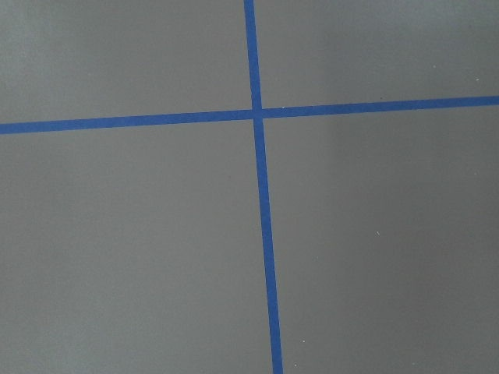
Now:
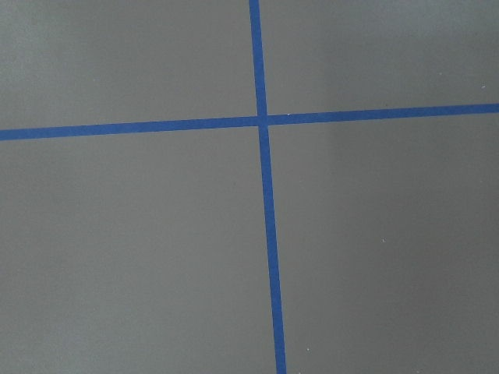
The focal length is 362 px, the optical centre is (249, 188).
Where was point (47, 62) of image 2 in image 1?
[42, 57]
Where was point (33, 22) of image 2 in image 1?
[29, 17]
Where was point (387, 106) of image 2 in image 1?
[381, 99]
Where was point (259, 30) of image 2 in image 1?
[253, 24]
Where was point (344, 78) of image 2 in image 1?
[338, 71]
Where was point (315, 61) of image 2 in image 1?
[309, 54]
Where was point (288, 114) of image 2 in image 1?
[283, 108]
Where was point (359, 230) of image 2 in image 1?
[354, 222]
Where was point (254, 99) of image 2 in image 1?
[249, 92]
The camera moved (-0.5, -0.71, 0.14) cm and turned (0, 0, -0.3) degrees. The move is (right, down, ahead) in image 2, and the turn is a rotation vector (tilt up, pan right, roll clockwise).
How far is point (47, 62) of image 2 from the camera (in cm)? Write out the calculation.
Match in image 1: (42, 57)
Lens distortion: small
Without the rotation = (42, 57) rotated by (0, 0, 0.3) degrees = (43, 56)
Shift in y = 56 − 62 = -6 px, too small to triangulate
Estimated depth ≈ 35.4 cm
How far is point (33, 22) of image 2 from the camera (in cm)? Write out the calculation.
Match in image 1: (29, 17)
Lens distortion: small
Without the rotation = (29, 17) rotated by (0, 0, 0.3) degrees = (30, 16)
Shift in y = 16 − 22 = -6 px, too small to triangulate
Estimated depth ≈ 35.4 cm
